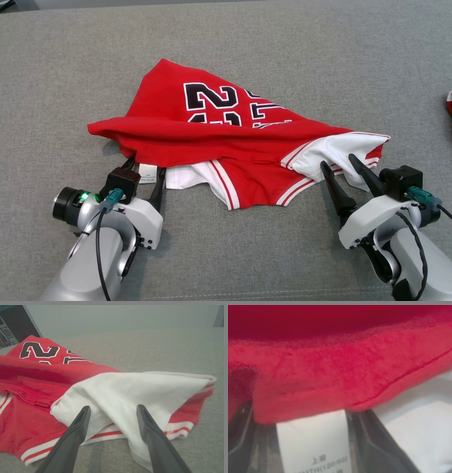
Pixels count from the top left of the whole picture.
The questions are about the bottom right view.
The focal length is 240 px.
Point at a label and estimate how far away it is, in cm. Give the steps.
Pixel: (315, 455)
Endpoints: (282, 465), (349, 450)
Span in the image = √((349 − 282)² + (465 − 450)²) = 69 px
Real span ≈ 2.5 cm
Depth = focal length × real span / span in the image = 240 × 2.5 / 69 = 8.7 cm
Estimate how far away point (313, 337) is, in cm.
10.2
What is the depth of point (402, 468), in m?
0.067
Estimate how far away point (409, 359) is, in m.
0.098
